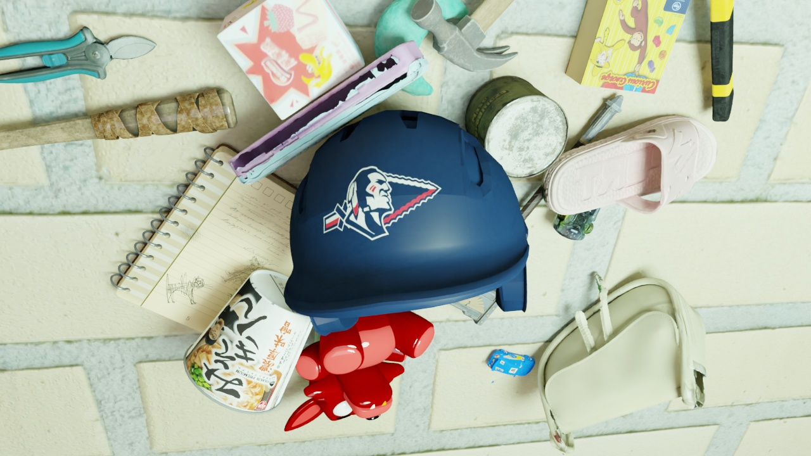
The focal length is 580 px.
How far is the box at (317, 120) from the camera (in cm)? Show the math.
Edges: (236, 176), (421, 52)
Actual size ≈ 21.3 cm
Apparent size = sqrt((421 - 236)^2 + (176 - 52)^2) = 223 px
Depth = focal length * actual size / apparent size = 580 * 21.3 / 223 = 55.4 cm
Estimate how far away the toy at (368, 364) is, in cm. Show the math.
Edges: (285, 430), (432, 324)
Actual size ≈ 23.0 cm
Apparent size = sqrt((432 - 285)^2 + (430 - 324)^2) = 181 px
Depth = focal length * actual size / apparent size = 580 * 23.0 / 181 = 73.7 cm
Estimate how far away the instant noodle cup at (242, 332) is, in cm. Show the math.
Edges: (287, 277), (196, 386)
Actual size ≈ 16.1 cm
Apparent size = sqrt((287 - 196)^2 + (386 - 277)^2) = 142 px
Depth = focal length * actual size / apparent size = 580 * 16.1 / 142 = 65.8 cm
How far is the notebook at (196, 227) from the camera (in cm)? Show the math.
Edges: (273, 175), (168, 319)
Actual size ≈ 20.4 cm
Apparent size = sqrt((273 - 168)^2 + (319 - 175)^2) = 178 px
Depth = focal length * actual size / apparent size = 580 * 20.4 / 178 = 66.5 cm
